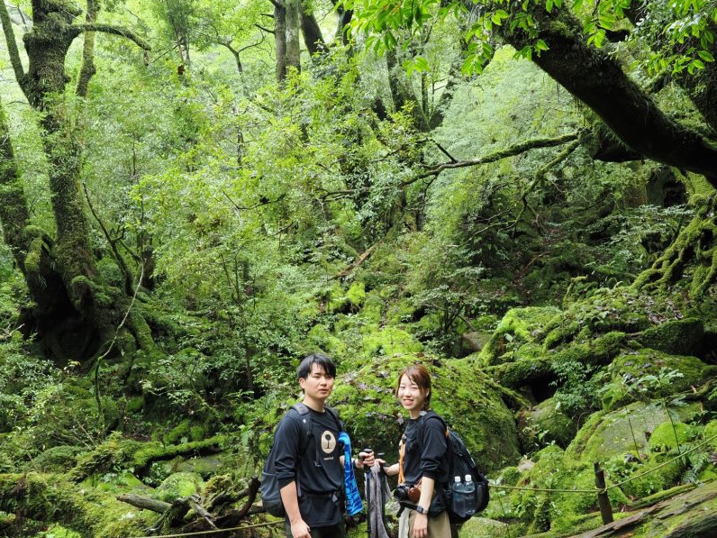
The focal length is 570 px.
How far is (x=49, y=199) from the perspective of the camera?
15366mm

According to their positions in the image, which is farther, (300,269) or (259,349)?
(300,269)

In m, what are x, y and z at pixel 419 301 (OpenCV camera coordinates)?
(1.26, 0.67, 11.82)

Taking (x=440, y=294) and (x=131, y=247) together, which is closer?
(x=440, y=294)

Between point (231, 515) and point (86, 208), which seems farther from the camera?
point (86, 208)

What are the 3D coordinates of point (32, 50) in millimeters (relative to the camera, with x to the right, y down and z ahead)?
(-7467, -5020, 13446)

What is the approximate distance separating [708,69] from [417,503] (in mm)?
5110

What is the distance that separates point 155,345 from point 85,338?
1928mm

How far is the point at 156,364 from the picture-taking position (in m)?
10.6

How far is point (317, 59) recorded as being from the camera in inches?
611

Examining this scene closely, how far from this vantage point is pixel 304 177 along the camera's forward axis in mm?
9870

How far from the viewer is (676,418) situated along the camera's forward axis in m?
5.79

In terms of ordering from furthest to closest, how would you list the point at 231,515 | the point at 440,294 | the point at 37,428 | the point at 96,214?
1. the point at 96,214
2. the point at 440,294
3. the point at 37,428
4. the point at 231,515

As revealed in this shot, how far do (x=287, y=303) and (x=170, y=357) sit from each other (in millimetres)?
2605

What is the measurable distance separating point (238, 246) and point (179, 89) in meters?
6.43

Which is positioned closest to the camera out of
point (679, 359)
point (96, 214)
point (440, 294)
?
point (679, 359)

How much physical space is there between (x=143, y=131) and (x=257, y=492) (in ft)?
36.0

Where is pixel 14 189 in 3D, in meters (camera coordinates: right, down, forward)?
(-7.32, -1.69, 12.45)

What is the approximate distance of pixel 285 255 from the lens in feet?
36.3

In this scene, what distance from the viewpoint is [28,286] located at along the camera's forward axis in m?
13.0

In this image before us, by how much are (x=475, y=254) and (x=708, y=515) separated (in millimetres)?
10185

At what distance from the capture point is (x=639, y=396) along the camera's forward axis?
260 inches

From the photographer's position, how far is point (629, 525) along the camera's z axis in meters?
3.56
